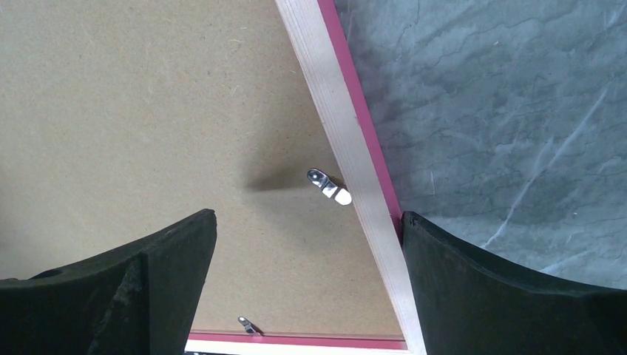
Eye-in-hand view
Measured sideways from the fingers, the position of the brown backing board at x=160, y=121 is 8.2 cm left.
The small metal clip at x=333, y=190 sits 1.9 cm from the gripper's fingertips.
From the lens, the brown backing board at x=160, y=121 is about 17.5 cm away.
